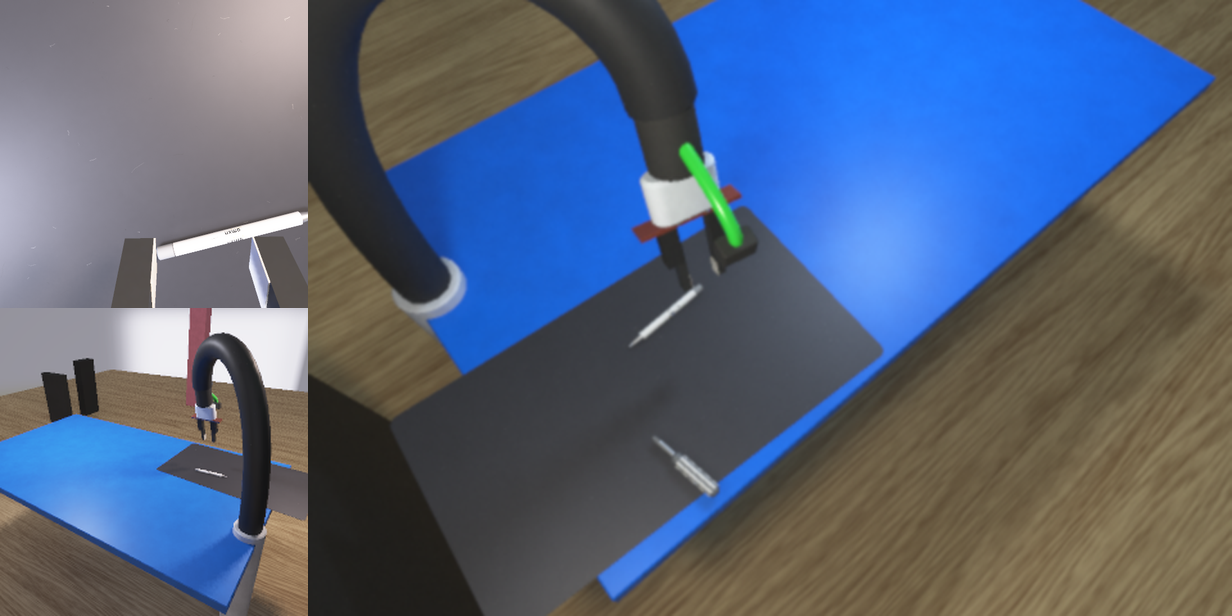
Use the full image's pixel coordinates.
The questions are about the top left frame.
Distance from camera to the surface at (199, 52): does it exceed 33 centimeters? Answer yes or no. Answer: no
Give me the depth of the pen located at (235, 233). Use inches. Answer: ~9.0 inches
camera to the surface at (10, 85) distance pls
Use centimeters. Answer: ~22.2 centimeters
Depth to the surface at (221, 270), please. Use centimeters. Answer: ~24.4 centimeters
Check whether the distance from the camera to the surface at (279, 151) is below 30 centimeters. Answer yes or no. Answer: yes
